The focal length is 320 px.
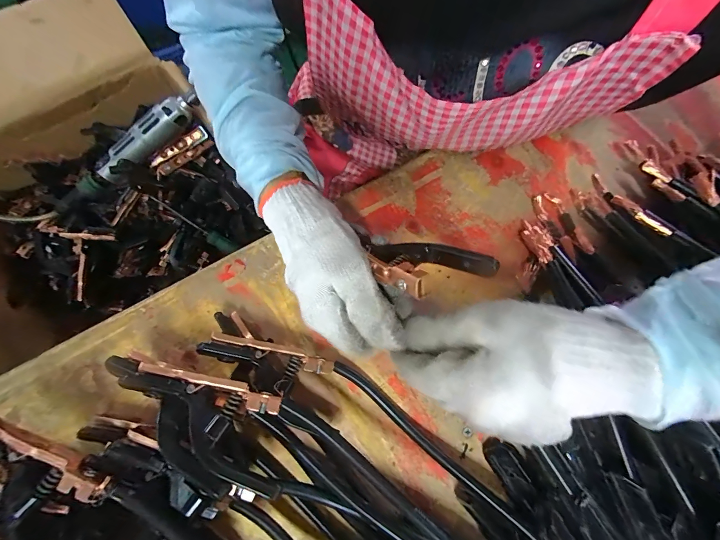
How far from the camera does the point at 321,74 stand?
25.9cm

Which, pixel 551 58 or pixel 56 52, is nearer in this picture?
pixel 551 58

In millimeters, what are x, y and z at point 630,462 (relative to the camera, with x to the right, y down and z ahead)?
(182, 129, 214)

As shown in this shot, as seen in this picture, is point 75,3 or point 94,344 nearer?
point 94,344

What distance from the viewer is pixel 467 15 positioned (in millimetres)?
197

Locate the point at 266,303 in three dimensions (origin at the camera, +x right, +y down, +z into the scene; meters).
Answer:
(-0.083, 0.030, 0.282)

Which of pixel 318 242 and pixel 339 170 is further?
pixel 339 170

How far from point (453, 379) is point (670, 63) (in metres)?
0.217

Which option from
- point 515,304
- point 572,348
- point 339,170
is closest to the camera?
point 572,348

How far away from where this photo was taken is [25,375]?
26.7 centimetres

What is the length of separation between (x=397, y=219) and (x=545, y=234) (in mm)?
130

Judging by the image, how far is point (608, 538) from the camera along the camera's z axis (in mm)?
192

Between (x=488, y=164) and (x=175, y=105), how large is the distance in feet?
1.318

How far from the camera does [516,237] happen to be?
0.302 m

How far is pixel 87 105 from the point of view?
1.508 ft

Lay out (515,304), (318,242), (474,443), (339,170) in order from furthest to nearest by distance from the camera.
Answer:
(339,170), (474,443), (318,242), (515,304)

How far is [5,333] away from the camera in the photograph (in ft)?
1.362

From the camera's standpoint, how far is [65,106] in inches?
17.69

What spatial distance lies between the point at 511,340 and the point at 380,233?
0.161m

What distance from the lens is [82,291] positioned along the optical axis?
1.516 feet

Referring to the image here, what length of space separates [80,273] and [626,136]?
705mm

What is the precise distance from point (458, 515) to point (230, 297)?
0.850 feet

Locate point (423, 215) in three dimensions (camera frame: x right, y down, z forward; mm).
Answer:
(60, -52, 304)
